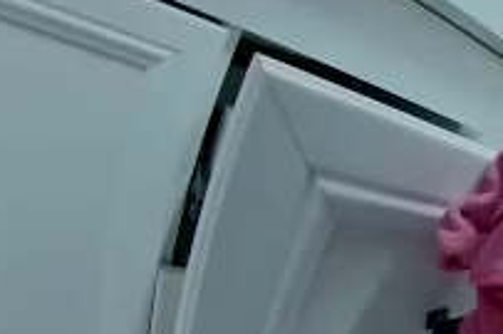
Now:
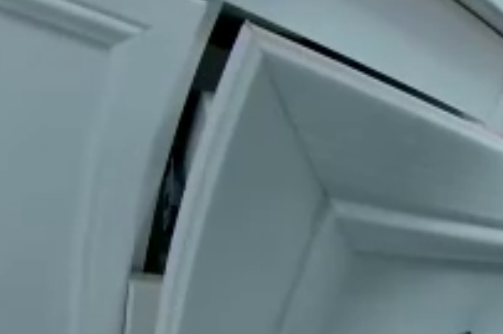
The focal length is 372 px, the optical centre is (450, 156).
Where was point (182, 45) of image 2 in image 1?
[208, 67]
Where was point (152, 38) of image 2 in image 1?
[182, 60]
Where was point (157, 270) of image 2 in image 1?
[182, 264]
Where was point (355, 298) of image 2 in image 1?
[342, 264]
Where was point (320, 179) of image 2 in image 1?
[311, 164]
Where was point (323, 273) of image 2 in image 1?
[315, 239]
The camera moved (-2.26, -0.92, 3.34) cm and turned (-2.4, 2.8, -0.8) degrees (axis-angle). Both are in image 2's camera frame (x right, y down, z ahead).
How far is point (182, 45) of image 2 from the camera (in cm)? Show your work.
Match in image 1: (208, 67)
Lens distortion: too large to triangulate
Estimated depth ≈ 21.7 cm
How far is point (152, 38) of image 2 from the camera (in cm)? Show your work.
Match in image 1: (182, 60)
Lens distortion: too large to triangulate
Estimated depth ≈ 20.3 cm
